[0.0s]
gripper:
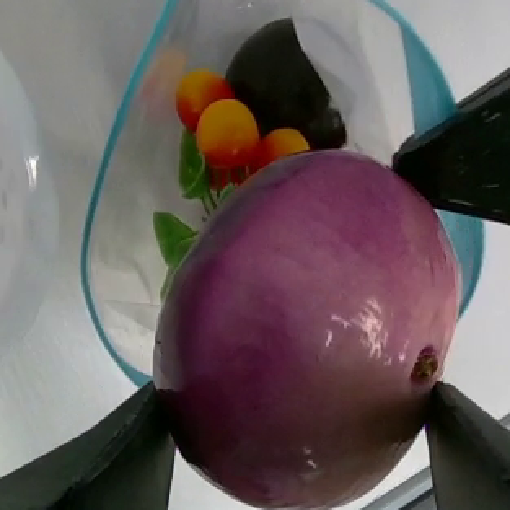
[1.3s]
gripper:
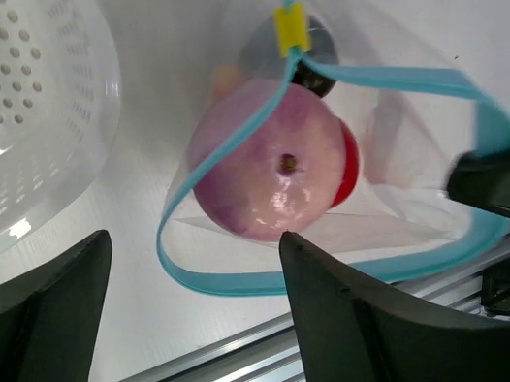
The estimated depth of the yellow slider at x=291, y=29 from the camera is 11 cm.
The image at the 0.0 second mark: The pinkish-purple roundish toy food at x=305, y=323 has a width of 6 cm.
